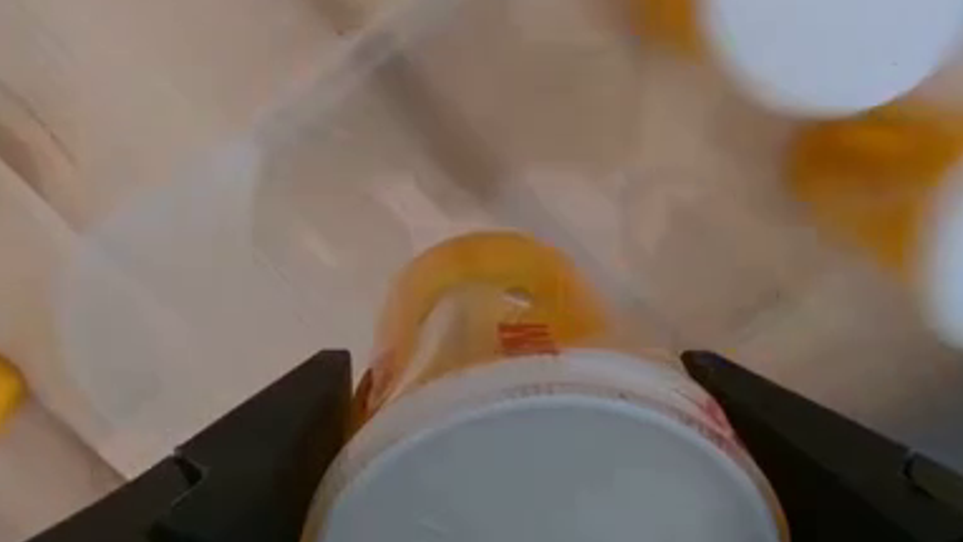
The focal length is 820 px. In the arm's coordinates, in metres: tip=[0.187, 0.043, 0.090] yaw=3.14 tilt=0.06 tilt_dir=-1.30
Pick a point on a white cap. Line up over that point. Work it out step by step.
White cap: pixel (528, 538)
Spot straight below the gripper: (528, 382)
Gap right in the image ~ -0.003 m
Gap up in the image ~ 0.003 m
Image right, in the arm's axes = (cos(yaw), sin(yaw)) = (cos(3.14), sin(3.14)) = (-1.000, 0.002)
Image up, in the arm's axes = (-sin(yaw), cos(yaw)) = (-0.002, -1.000)
Move = gap right * image right + gap up * image up = -0.003 * (-1.000, 0.002) + 0.003 * (-0.002, -1.000) = (0.003, -0.003) m
Target = tip + move = (0.187, 0.043) + (0.003, -0.003) = (0.190, 0.040) m
Length of the move = sqrt(0.003**2 + (-0.003)**2) = 0.004 m
Lined up before the move (within 0.02 m)? 0.004 < 0.02, so yes
